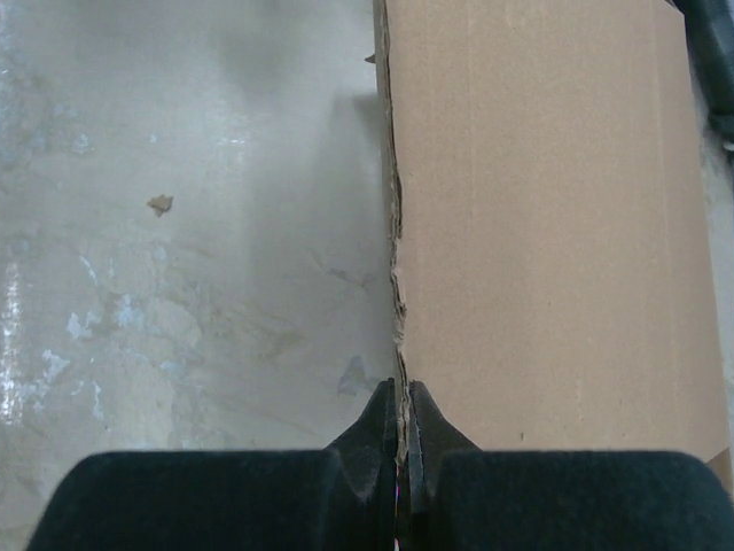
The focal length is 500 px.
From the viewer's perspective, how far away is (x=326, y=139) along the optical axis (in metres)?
0.402

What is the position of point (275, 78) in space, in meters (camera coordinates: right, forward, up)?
(-0.070, 0.393, 0.152)

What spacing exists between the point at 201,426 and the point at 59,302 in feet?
0.407

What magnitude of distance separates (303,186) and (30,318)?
0.201 m

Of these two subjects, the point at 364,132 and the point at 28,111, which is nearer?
the point at 28,111

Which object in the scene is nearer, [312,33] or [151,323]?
[151,323]

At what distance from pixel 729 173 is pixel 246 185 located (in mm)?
543

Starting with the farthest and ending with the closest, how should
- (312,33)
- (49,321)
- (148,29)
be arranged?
(312,33), (148,29), (49,321)

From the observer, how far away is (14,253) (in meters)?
0.336

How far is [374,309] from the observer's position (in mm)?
404

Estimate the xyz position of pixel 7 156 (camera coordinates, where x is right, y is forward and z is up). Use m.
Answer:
(-0.230, 0.339, 0.076)

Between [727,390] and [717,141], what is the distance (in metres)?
0.287

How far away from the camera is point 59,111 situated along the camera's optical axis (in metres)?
0.349

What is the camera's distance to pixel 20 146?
1.118 ft

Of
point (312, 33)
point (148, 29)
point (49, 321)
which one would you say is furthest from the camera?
point (312, 33)

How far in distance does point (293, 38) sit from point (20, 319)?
0.278 m

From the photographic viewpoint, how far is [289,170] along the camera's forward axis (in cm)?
39.1

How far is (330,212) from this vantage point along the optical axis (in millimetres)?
399

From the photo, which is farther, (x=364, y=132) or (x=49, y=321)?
(x=364, y=132)

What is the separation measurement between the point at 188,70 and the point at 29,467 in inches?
11.31

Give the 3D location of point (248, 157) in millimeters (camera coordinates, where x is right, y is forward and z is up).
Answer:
(-88, 383, 88)

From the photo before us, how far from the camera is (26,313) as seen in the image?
1.100 feet

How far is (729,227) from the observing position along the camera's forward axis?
21.27 inches
